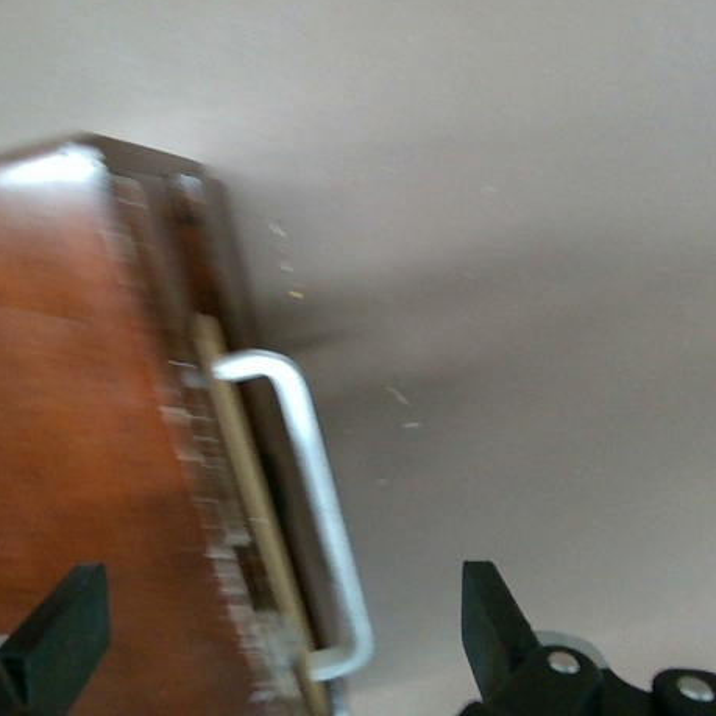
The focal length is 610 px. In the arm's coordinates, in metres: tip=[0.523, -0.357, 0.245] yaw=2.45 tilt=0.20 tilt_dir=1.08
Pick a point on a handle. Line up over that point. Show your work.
Handle: pixel (334, 662)
Spot straight below the gripper: (288, 432)
Offset right in the image ≈ 0.018 m
Offset up in the image ≈ -0.115 m
Image right, in the arm's axes = (cos(yaw), sin(yaw)) = (cos(2.45), sin(2.45)) = (-0.770, 0.638)
Image up, in the arm's axes = (-sin(yaw), cos(yaw)) = (-0.638, -0.770)
Move = offset right × image right + offset up × image up = 0.018 × (-0.770, 0.638) + (-0.115) × (-0.638, -0.770) = (0.060, 0.100) m
New position = tip + move = (0.523, -0.357) + (0.060, 0.100) = (0.583, -0.257) m
Length of the move = √(0.060² + 0.100²) = 0.117 m
Already lined up (within 0.02 m)? 0.117 ≥ 0.02, so no
